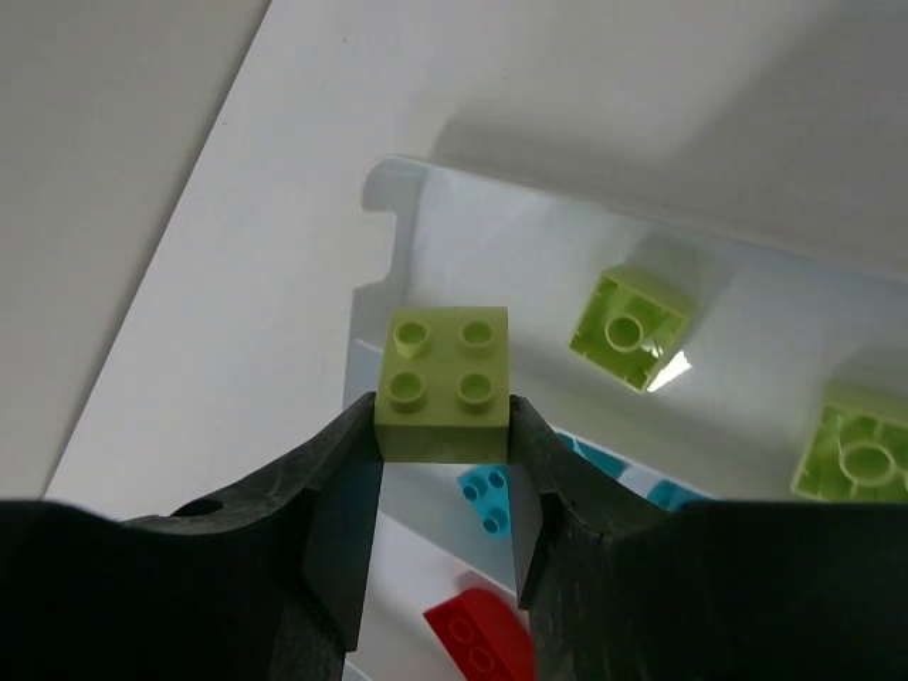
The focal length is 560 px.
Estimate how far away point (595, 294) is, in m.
0.189
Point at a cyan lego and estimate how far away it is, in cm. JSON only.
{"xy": [484, 483], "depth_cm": 24.0}
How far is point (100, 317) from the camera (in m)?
0.393
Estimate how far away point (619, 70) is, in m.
0.189
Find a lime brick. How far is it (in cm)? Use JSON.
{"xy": [443, 400], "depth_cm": 13.0}
